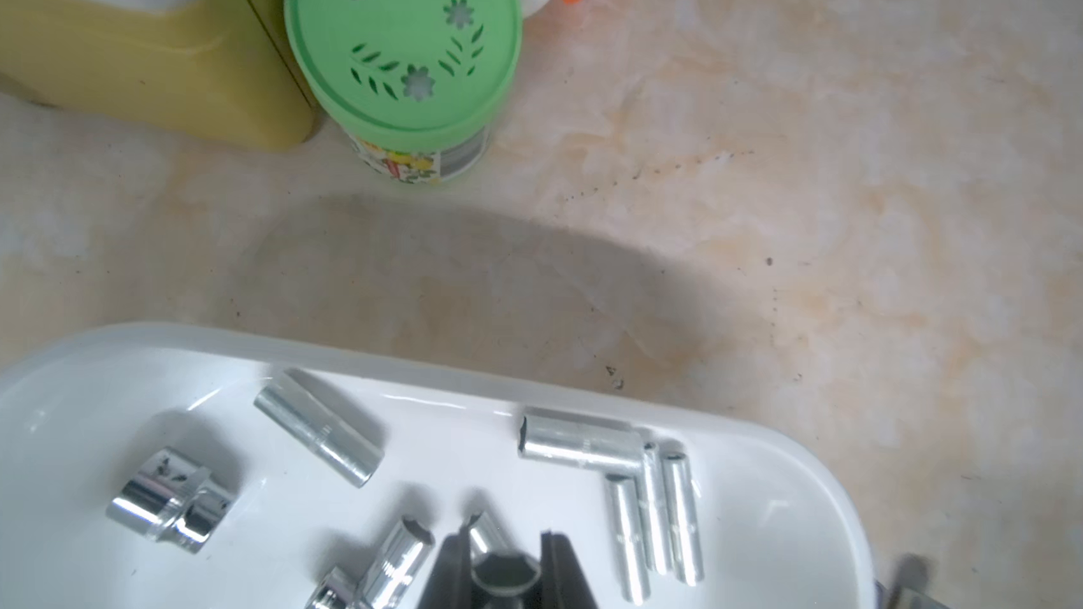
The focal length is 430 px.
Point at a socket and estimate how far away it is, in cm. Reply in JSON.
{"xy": [508, 578], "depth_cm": 7.0}
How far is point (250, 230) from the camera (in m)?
0.16
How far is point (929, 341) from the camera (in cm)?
20.7
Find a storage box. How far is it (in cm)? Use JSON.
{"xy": [120, 348], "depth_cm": 10.1}
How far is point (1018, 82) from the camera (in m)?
0.22
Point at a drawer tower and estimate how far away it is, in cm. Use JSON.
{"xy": [120, 60], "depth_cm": 11.5}
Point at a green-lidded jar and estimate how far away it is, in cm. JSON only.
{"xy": [404, 28], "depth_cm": 12.4}
